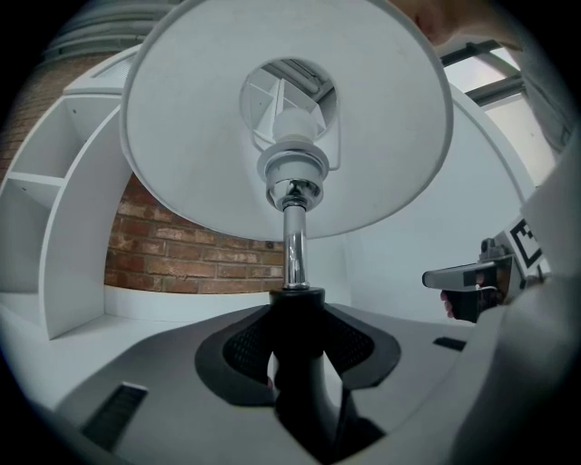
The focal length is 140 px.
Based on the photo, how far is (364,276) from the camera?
0.67m

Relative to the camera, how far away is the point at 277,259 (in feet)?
2.04

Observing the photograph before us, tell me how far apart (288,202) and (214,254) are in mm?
470

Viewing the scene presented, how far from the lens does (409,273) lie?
493 millimetres

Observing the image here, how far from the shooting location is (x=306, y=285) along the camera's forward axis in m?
0.09

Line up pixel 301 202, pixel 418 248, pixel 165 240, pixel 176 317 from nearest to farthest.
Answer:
pixel 301 202 < pixel 176 317 < pixel 165 240 < pixel 418 248

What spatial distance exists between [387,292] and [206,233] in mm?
836

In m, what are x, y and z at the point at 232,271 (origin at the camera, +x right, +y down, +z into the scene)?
(-0.225, 0.143, 0.488)

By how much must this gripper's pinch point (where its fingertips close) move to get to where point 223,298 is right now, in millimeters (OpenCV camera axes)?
(-235, 163, 295)

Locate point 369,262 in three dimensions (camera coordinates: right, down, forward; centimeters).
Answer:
(40.7, 15.6, 66.4)

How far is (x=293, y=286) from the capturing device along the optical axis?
93 millimetres

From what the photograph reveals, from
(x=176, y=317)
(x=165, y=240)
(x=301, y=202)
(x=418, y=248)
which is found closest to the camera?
(x=301, y=202)

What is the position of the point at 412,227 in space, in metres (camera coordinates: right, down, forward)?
(0.552, -0.028, 0.511)

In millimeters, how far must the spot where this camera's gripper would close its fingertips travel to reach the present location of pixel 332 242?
406

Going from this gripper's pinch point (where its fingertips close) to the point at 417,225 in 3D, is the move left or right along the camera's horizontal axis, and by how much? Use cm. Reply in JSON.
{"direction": "right", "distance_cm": 55.9}

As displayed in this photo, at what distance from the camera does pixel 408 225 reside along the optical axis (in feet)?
1.74

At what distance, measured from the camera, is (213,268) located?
0.45m

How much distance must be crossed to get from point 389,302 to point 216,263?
2.572 feet

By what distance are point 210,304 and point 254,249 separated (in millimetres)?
274

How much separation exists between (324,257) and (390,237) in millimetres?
378

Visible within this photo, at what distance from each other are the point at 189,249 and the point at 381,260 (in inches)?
32.94

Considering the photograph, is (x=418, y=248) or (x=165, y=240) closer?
(x=165, y=240)

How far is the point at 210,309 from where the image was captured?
352mm

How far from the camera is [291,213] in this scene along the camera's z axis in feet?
0.33

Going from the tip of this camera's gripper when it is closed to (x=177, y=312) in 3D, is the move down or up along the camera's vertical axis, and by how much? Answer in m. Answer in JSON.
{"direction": "down", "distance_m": 0.167}

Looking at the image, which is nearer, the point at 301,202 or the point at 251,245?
the point at 301,202

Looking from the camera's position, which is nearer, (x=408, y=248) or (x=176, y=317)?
(x=176, y=317)
